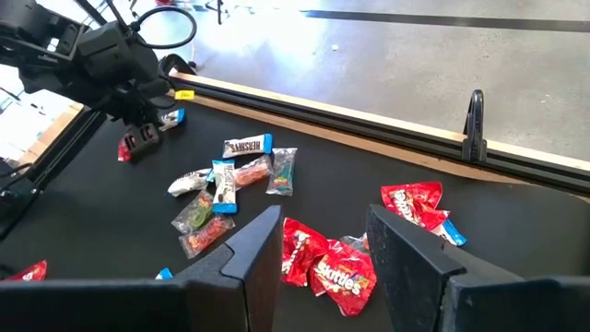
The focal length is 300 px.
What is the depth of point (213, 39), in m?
2.31
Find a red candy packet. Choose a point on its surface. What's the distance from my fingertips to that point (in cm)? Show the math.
Where the fingertips would meet: pixel (329, 216), depth: about 10.9 cm
Red candy packet: pixel (304, 241), depth: about 35.5 cm
Ahead = object depth - fingertip depth = 35.5 - 10.9 = 24.6 cm
Right of the fingertips: about -0.6 cm
Down from the fingertips: about 7.2 cm
Distance = sqrt(ahead^2 + right^2 + down^2) = sqrt(24.6^2 + (-0.6)^2 + 7.2^2) = 25.6 cm
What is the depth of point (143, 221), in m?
0.47
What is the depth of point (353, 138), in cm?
42.6
